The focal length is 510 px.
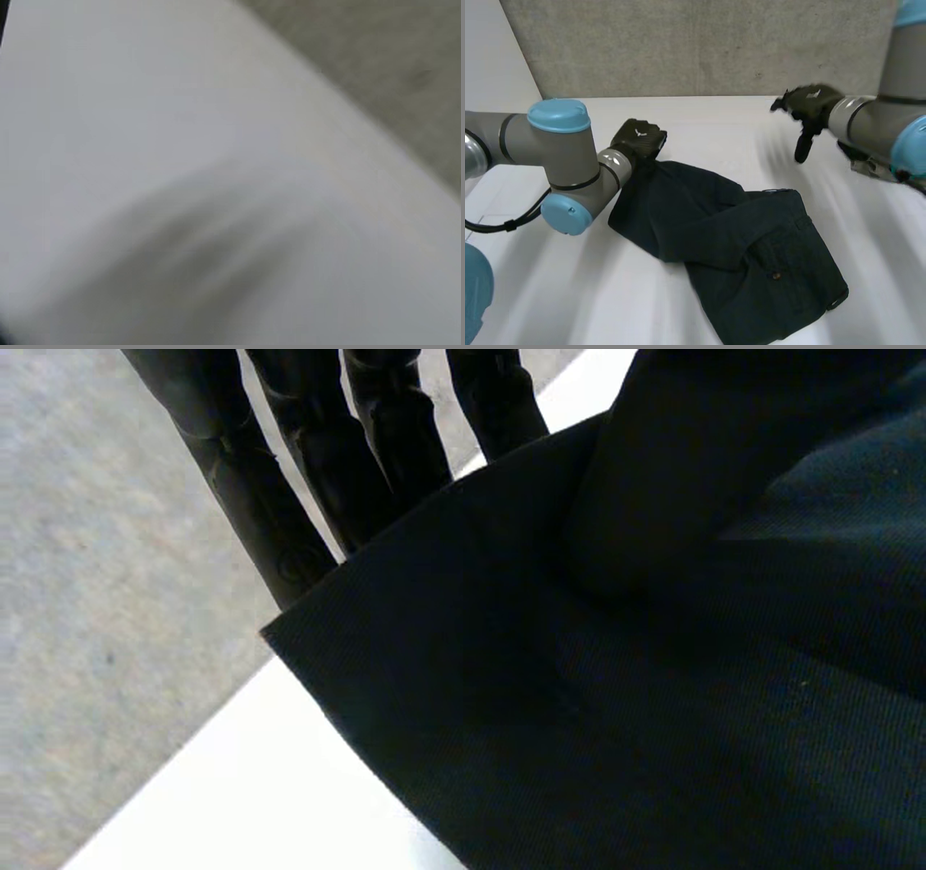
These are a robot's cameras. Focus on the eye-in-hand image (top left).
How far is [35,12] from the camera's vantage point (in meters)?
0.405

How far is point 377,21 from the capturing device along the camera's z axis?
0.565m

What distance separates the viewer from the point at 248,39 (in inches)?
23.09

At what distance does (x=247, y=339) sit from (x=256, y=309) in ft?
0.073

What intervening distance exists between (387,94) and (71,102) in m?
0.377

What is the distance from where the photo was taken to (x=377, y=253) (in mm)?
416

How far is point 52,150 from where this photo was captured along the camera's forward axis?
313mm

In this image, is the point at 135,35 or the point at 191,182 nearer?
the point at 191,182

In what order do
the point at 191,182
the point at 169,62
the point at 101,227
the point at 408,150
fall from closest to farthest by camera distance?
1. the point at 101,227
2. the point at 191,182
3. the point at 169,62
4. the point at 408,150

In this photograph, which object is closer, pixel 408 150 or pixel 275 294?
pixel 275 294

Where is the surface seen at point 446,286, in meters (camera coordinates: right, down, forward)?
(0.181, 0.096, 0.436)

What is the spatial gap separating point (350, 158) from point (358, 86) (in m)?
0.132

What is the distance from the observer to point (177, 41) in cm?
49.1

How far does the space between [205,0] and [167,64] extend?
189mm

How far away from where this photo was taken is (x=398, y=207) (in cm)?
49.0

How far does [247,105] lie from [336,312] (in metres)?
0.209

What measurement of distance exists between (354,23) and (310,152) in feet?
0.653

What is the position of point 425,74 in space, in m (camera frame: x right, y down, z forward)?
(0.213, -0.108, 0.555)

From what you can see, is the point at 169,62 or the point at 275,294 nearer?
the point at 275,294

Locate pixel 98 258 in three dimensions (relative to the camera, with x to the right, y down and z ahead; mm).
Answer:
(-72, 47, 278)

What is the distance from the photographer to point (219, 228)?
341 millimetres

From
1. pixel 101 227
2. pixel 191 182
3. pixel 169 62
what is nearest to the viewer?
pixel 101 227

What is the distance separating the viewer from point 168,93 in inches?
16.50
